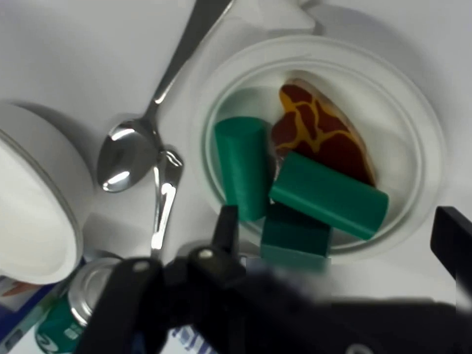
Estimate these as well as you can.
**How far is it from the round white plate at (431,147) over to the spoon at (129,152)?**
Close to 19.4cm.

**How far is it from the cream bowl at (60,147) over to the green cylinder at (244,167)?**
Close to 14.5cm.

**What does the green cylinder measure across?**
About 3.2cm, judging by the image.

**In this picture, how far from the camera is the darker green block?**
Close to 22.3cm.

**The green cylinder — how long is it?**
I'd say 6.6cm.

